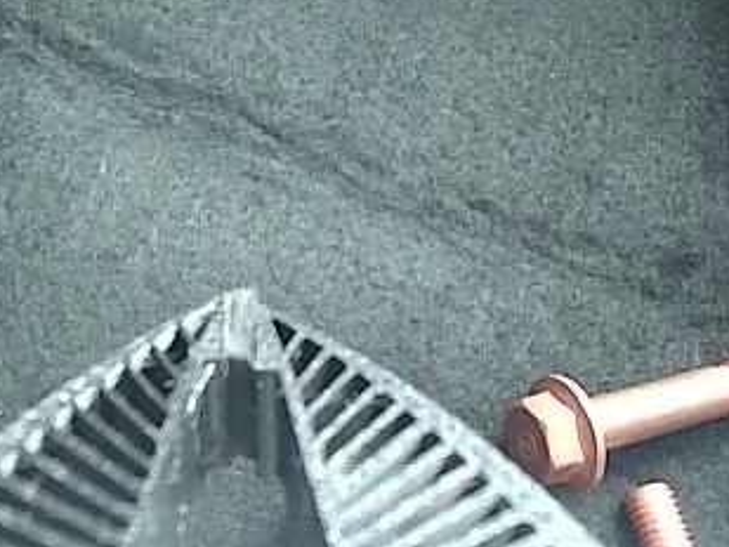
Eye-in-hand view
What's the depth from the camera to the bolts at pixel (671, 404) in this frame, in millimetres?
Roughly 188mm.
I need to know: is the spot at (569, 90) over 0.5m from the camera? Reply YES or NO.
NO.
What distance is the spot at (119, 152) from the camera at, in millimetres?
About 185mm.
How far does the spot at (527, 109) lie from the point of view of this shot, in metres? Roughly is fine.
Close to 0.22m.
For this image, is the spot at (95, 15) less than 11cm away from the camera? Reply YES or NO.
NO.
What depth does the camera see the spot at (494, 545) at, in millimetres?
That's 94mm.
